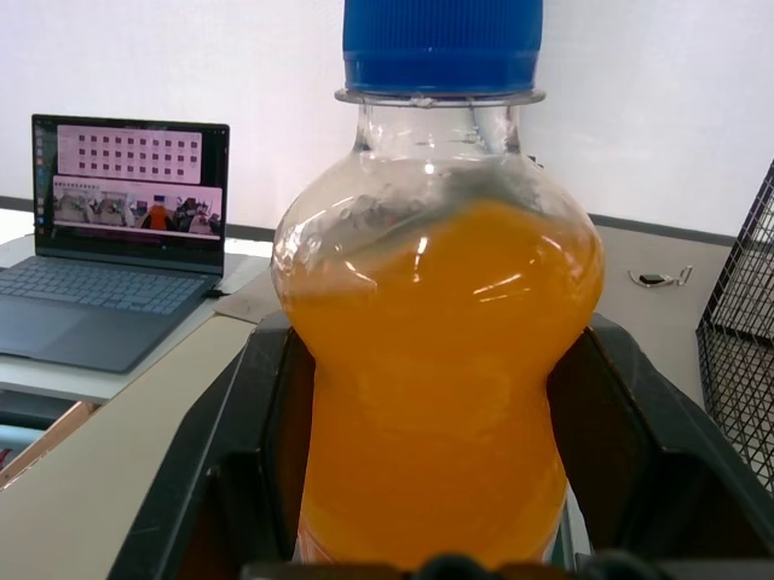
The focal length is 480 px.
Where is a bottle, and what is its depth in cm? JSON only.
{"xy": [437, 268], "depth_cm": 6.8}
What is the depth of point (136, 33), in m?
0.75
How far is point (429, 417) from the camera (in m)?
0.08
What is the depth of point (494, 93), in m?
0.07
